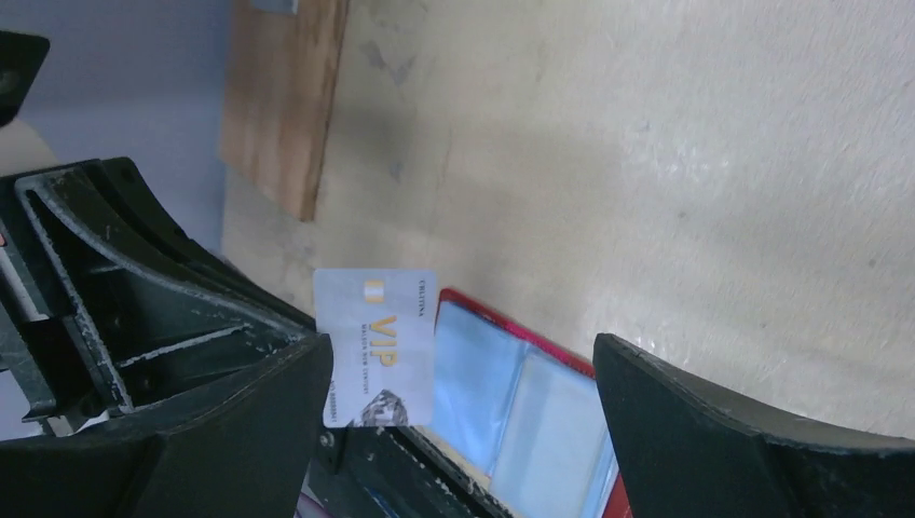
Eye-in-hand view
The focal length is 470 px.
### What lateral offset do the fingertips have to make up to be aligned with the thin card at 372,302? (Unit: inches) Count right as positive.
-1.6

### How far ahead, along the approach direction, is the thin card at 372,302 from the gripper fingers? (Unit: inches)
2.0

